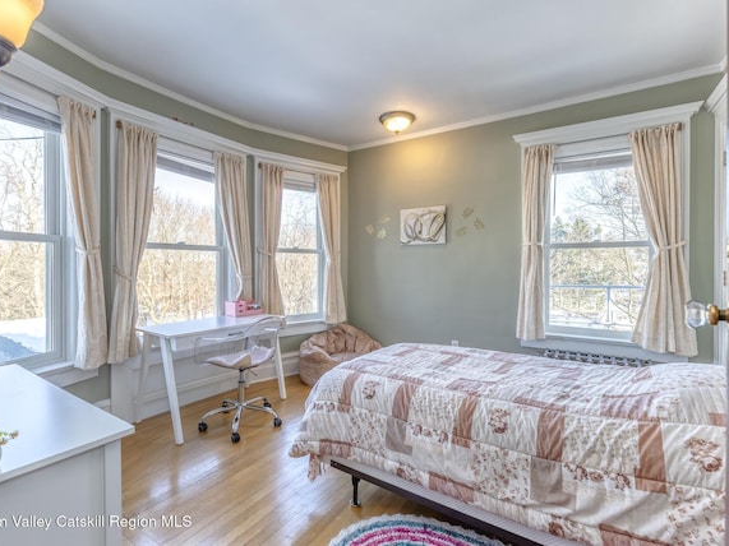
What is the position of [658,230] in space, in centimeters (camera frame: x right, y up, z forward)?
(226, 33, 289)

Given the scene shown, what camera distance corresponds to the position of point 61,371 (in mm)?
2457

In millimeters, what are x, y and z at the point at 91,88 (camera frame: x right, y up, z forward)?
(-1895, 1280, 2577)

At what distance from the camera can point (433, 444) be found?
1.60m

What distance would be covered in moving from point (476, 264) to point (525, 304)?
621 mm

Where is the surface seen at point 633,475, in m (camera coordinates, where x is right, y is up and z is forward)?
(0.89, -0.67, 1.25)

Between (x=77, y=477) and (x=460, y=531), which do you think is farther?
(x=460, y=531)

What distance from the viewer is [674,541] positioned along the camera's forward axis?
117cm

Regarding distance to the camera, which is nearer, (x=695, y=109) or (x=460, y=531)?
(x=460, y=531)

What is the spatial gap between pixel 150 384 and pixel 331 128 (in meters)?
2.96

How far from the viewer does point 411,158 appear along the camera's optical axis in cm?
417

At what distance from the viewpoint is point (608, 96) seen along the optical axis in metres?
3.14

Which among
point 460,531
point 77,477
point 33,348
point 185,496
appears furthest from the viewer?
point 33,348

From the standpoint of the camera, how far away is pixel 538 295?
337 centimetres

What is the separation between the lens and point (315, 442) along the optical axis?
192 centimetres

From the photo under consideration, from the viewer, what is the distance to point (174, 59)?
262cm

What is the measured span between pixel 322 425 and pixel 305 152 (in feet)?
10.6

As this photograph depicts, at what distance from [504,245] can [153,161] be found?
3.17 metres

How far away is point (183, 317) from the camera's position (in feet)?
10.9

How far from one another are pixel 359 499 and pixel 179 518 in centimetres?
90

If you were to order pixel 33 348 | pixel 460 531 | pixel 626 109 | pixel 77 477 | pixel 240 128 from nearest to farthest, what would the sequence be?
pixel 77 477 < pixel 460 531 < pixel 33 348 < pixel 626 109 < pixel 240 128

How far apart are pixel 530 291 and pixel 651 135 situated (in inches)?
59.2

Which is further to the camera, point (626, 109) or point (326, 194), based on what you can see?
point (326, 194)
